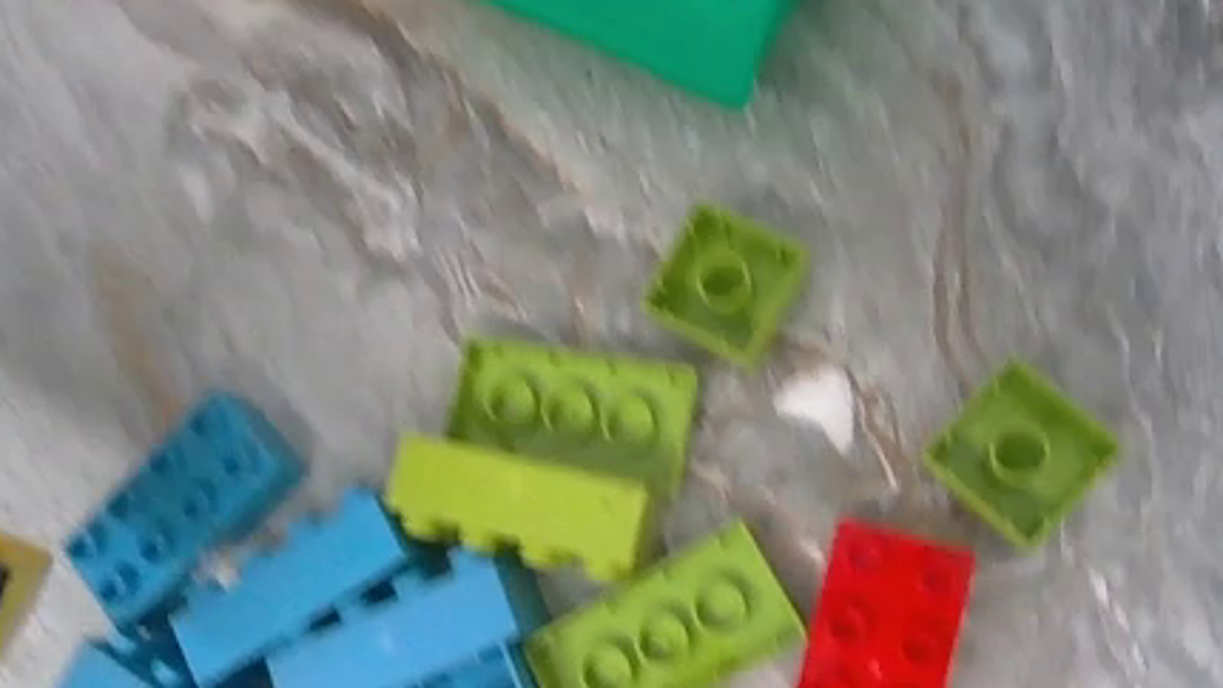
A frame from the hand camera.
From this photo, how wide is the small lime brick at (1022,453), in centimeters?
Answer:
I'd estimate 3 cm.
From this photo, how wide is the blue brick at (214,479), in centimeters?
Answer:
I'd estimate 3 cm.
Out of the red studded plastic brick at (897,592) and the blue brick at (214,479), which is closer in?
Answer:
Pretty sure it's the red studded plastic brick.
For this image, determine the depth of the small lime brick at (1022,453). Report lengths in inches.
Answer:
10 in from the camera.
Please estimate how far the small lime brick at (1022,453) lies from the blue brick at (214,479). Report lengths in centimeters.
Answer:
Straight line: 21 cm.
